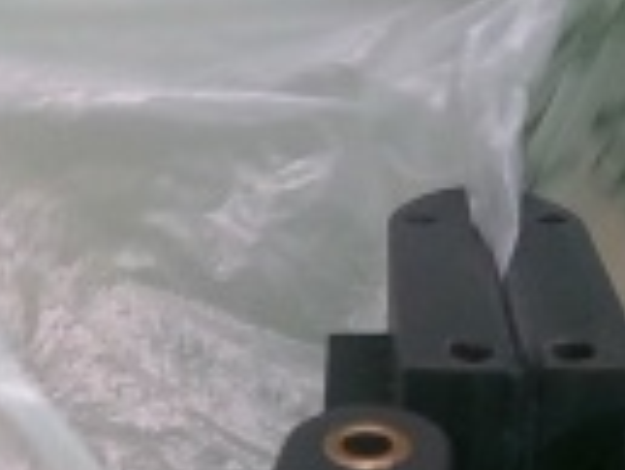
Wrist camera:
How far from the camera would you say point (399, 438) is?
Estimated at 7.2cm.

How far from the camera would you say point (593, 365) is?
Estimated at 7.8cm.

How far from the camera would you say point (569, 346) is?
Estimated at 8.2cm.

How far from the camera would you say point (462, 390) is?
Estimated at 7.8cm.

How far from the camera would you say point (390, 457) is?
Estimated at 7.1cm.

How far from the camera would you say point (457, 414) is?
Estimated at 7.9cm.

